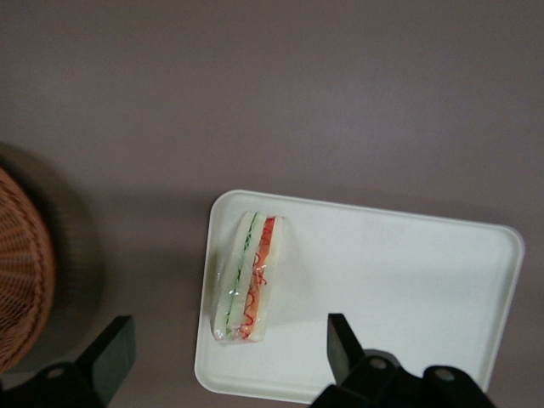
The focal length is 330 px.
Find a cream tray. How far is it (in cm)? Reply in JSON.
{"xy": [399, 280], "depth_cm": 40.5}
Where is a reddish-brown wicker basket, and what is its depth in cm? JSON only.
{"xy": [21, 272], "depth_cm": 38.5}
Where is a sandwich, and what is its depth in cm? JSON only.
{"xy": [246, 276], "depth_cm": 38.5}
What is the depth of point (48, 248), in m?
0.361
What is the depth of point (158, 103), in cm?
38.0
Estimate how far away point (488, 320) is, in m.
0.412
